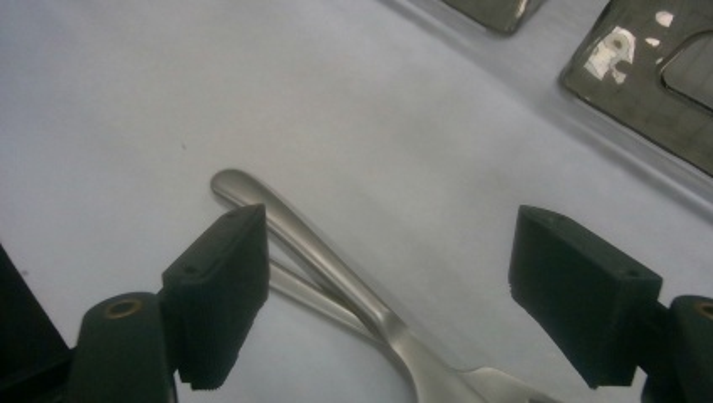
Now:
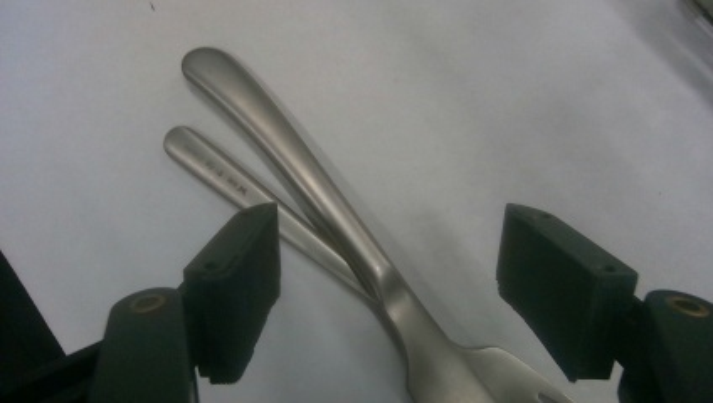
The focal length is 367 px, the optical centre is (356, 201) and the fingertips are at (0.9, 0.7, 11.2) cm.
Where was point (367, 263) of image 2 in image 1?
[370, 311]
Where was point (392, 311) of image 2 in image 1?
[396, 346]
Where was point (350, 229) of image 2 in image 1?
[353, 286]
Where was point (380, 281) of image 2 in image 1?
[383, 323]
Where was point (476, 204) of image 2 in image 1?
[447, 253]
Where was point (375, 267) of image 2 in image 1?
[377, 313]
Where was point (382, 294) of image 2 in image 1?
[386, 334]
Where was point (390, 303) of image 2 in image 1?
[394, 339]
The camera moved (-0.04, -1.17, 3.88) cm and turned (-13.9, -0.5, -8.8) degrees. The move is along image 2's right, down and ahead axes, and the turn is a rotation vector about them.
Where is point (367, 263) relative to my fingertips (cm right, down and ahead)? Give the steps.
Match in image 1: (370, 311)
Lens distortion: small
Corrected for the turn = (370, 311) rotated by (13.9, 0.5, 8.8) degrees = (363, 220)
Shift in y = 220 − 263 = -43 px
Pixels from centre = 220 − 201 = 19 px
Depth = (focal length × move down − pixels from centre × move ahead) ÷ shift = (367 × (-1.17) − 19 × 3.88) ÷ (-43) = (-429.39 − 73.72) ÷ (-43) = -503.11 ÷ (-43) = 11.7 cm
Right of the camera = (x − centre x) × depth ÷ focal length = (367 − 356) × 11.7 ÷ 367 = 0.4 cm
Down from the camera = (y − centre y) × depth ÷ focal length = (263 − 201) × 11.7 ÷ 367 = 2.0 cm
Offset = (right, down, depth) − fingertips = (0.4, 2.0, 11.7) − (0.9, 0.7, 11.2) = (-0.5, 1.3, 0.5) cm
Between the fingers? maybe
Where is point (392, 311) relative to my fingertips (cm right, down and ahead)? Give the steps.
Match in image 1: (396, 346)
Lens distortion: small
Corrected for the turn = (396, 346) rotated by (13.9, 0.5, 8.8) degrees = (382, 255)
Shift in y = 255 − 311 = -56 px
Pixels from centre = 255 − 201 = 54 px
Depth = (focal length × move down − pixels from centre × move ahead) ÷ shift = (367 × (-1.17) − 54 × 3.88) ÷ (-56) = (-429.39 − 209.52) ÷ (-56) = -638.91 ÷ (-56) = 11.4 cm
Right of the camera = (x − centre x) × depth ÷ focal length = (392 − 356) × 11.4 ÷ 367 = 1.1 cm
Down from the camera = (y − centre y) × depth ÷ focal length = (311 − 201) × 11.4 ÷ 367 = 3.4 cm
Offset = (right, down, depth) − fingertips = (1.1, 3.4, 11.4) − (0.9, 0.7, 11.2) = (0.2, 2.7, 0.2) cm
Between the fingers? no
